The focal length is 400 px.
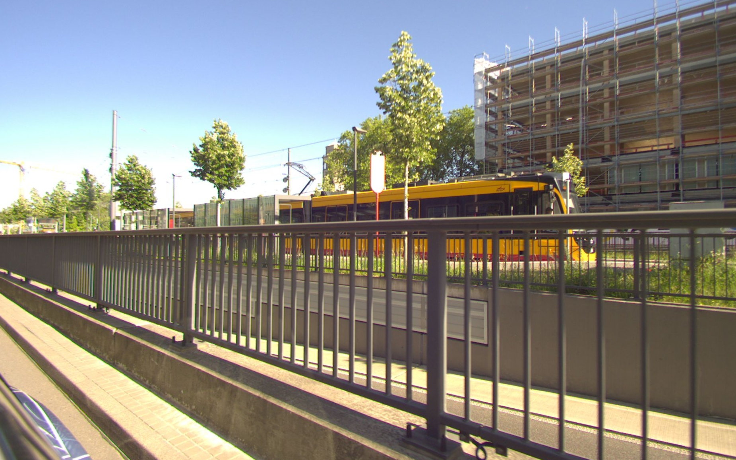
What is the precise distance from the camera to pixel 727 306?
5.63 m

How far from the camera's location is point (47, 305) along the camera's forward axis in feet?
19.3

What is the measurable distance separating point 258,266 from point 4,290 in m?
6.38

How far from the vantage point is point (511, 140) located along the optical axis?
4484 cm

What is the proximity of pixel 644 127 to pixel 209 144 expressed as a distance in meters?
40.9

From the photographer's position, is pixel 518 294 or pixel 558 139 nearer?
pixel 518 294

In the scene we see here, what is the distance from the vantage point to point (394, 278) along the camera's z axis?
30.5 feet

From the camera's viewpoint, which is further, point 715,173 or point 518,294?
point 715,173

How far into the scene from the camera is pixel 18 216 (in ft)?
163

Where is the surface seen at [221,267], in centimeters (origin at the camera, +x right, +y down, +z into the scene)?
(-515, 129, 1386)

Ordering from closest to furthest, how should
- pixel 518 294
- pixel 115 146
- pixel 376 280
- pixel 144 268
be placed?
pixel 144 268, pixel 518 294, pixel 376 280, pixel 115 146

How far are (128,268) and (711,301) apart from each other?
781 centimetres

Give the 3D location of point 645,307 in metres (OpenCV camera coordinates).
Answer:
(4.11, 1.11, 5.94)

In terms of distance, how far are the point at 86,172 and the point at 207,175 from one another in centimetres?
2061

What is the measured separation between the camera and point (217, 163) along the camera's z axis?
16.3m

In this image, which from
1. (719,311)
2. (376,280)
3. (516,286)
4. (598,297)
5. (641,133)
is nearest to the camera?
(719,311)

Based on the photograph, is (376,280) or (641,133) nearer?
(376,280)

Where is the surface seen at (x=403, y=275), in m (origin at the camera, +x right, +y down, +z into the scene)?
(0.79, 0.98, 8.86)

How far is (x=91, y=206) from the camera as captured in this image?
29632 millimetres

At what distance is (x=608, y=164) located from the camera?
37.3 meters

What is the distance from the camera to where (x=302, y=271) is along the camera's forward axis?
11451mm

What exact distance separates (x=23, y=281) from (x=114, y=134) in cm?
2300

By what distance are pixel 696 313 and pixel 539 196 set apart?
318 inches
